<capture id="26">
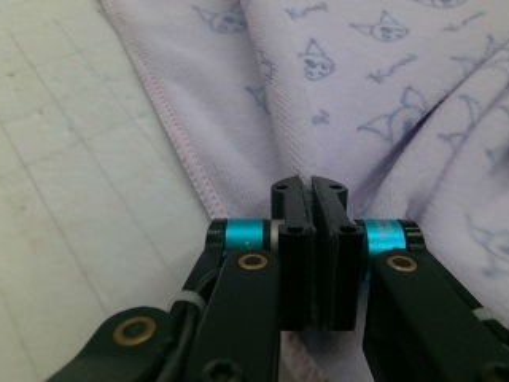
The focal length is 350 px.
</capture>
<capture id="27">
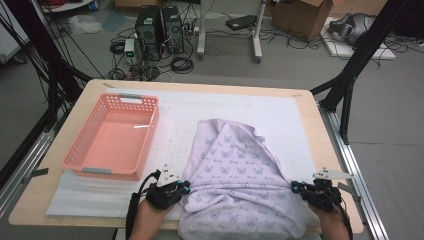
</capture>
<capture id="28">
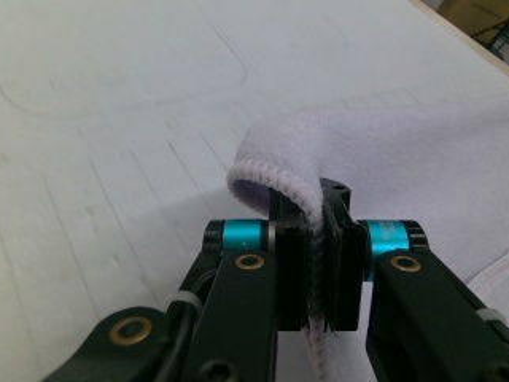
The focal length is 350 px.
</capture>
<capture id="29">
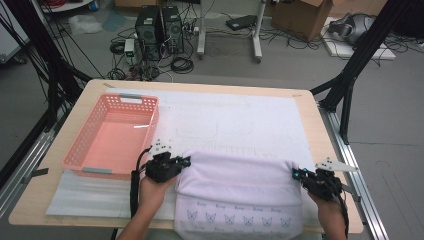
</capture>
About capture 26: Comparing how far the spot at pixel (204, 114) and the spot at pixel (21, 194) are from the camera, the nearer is the spot at pixel (21, 194).
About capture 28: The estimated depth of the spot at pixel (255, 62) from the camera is 254 millimeters.
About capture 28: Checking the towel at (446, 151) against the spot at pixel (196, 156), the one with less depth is the spot at pixel (196, 156).
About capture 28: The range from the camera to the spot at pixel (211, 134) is 195 millimeters.
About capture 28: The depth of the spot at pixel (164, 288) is 137 millimeters.
